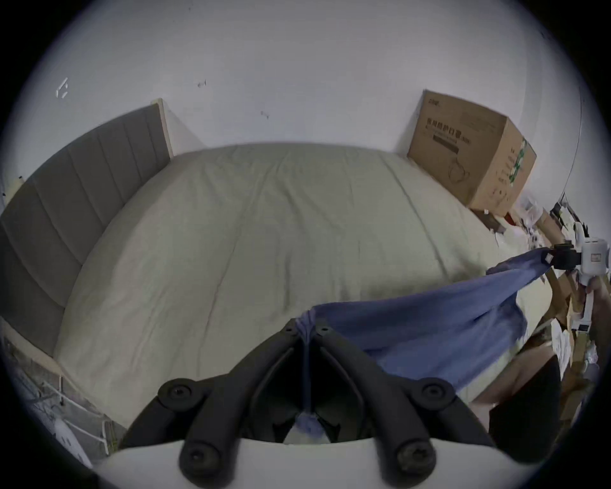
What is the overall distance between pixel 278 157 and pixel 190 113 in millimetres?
621

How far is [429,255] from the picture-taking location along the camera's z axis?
1.239 ft

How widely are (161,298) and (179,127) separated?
1011 millimetres

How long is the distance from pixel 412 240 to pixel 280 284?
341mm

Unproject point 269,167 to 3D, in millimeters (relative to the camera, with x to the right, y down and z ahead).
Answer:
(-139, -296, 640)

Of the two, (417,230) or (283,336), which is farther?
(417,230)

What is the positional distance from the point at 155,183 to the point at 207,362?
2.514 feet

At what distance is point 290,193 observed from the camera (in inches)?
20.18

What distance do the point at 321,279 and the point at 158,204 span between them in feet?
1.873

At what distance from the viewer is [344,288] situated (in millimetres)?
308

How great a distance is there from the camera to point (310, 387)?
0.275ft

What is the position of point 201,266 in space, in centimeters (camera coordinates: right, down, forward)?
(-20.8, 4.2, 32.0)

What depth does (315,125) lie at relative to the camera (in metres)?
0.863

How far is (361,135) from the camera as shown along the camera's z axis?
924 mm

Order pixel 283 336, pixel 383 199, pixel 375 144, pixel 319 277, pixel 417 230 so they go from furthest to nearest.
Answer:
pixel 375 144 → pixel 383 199 → pixel 417 230 → pixel 319 277 → pixel 283 336

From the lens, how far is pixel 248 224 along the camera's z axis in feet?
1.341

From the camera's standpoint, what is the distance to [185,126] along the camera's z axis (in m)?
0.730

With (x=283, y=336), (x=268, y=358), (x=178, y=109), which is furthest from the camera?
(x=178, y=109)

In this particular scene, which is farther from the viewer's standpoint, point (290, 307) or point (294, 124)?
point (294, 124)

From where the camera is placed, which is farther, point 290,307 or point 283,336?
point 290,307

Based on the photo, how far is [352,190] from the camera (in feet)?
1.809

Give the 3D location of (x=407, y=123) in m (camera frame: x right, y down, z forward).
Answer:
(0.642, -0.770, 0.858)

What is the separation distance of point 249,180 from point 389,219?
453mm
